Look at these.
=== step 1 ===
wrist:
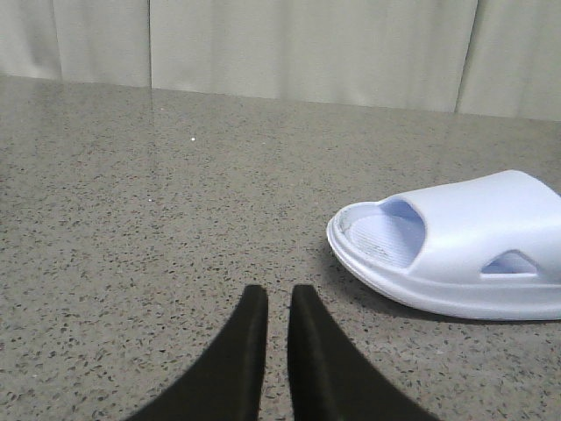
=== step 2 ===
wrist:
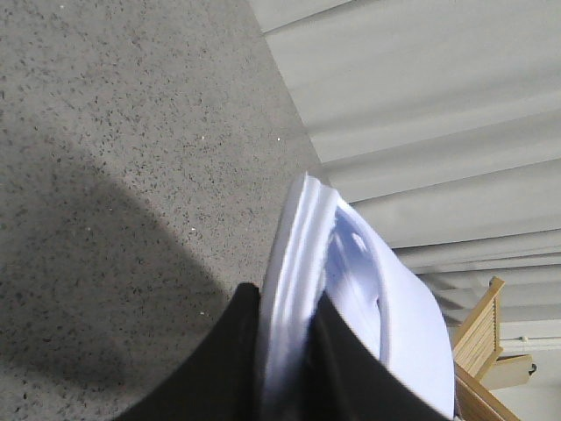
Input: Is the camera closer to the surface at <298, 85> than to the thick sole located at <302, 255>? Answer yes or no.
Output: No.
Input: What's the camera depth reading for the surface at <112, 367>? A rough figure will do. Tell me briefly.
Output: Approximately 233 mm.
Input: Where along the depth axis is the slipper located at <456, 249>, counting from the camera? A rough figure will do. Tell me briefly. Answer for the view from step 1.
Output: The camera is 223 mm from the slipper located at <456, 249>.
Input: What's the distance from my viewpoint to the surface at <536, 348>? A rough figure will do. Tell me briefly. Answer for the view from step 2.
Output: Looks like 1326 mm.
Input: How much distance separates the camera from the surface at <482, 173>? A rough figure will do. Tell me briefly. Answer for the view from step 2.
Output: It's about 732 mm away.
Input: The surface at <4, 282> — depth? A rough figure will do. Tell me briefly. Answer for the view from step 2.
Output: The depth is 185 mm.
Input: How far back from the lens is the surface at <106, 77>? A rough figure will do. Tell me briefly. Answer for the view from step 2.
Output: Depth: 263 mm.
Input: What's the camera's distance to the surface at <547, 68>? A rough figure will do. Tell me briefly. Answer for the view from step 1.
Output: That's 631 mm.
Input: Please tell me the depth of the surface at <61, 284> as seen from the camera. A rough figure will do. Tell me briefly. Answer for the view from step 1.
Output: Estimated at 233 mm.
